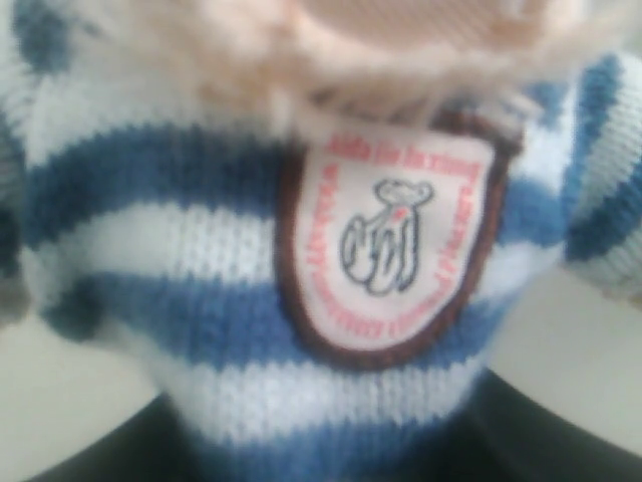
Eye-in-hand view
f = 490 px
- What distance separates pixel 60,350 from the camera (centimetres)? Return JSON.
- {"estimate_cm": 23.0}
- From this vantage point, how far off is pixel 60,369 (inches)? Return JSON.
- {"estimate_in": 9.1}
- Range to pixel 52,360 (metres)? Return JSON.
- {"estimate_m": 0.231}
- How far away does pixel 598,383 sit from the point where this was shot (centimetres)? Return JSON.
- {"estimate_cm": 22.4}
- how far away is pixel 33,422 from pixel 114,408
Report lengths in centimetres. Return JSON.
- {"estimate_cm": 4.0}
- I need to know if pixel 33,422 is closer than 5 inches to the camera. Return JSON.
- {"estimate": false}
